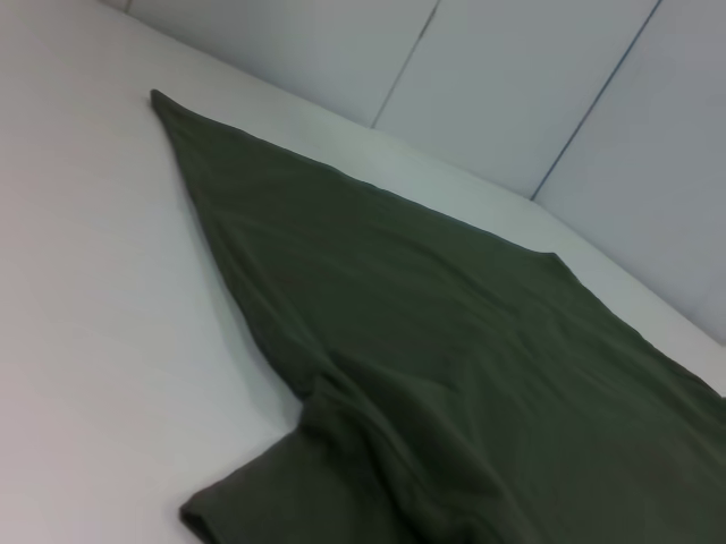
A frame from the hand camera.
line length pixel x=459, y=517 to the shirt at pixel x=454, y=375 (millimetres):
149
sensor-to-pixel x=250, y=400 distance (millimetres):
281
direct distance pixel x=712, y=125–pixel x=250, y=400 (millimetres):
1032
foreground pick, the shirt at pixel x=454, y=375 vs pixel x=491, y=197:
shirt at pixel x=454, y=375
camera proximity pixel x=459, y=517 vs pixel x=532, y=243:
pixel x=459, y=517
depth of pixel x=712, y=125 (millimetres):
1076
pixel x=491, y=197 to pixel x=532, y=243 dist (millimetres):
185
